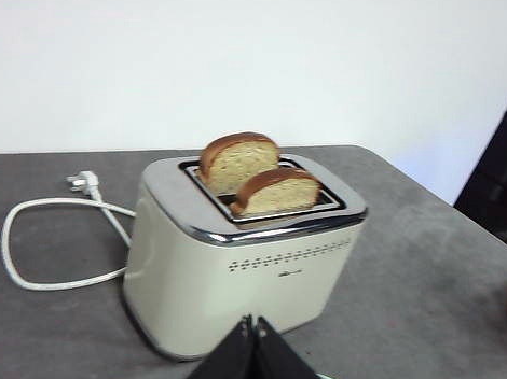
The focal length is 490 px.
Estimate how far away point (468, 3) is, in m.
1.185
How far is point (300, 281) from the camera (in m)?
0.540
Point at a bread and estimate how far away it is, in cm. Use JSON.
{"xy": [236, 157], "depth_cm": 52.6}
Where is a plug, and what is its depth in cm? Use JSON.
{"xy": [85, 182], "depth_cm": 74.9}
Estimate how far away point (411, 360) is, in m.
0.643
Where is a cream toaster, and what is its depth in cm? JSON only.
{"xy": [207, 266], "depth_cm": 45.3}
